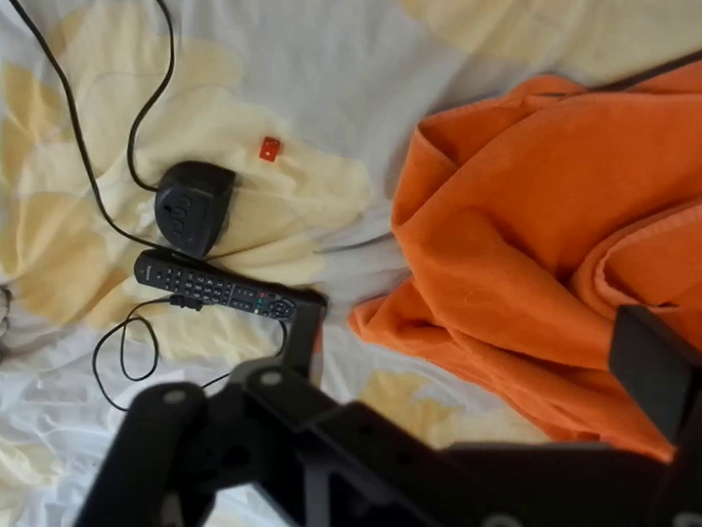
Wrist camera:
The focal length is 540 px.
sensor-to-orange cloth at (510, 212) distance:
0.460 m
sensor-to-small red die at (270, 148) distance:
0.494 m
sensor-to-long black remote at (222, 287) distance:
0.594 m
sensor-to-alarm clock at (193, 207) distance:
0.525 m
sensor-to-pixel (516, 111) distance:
0.440 m
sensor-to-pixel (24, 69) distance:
0.494 m
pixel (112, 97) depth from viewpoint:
0.502 m
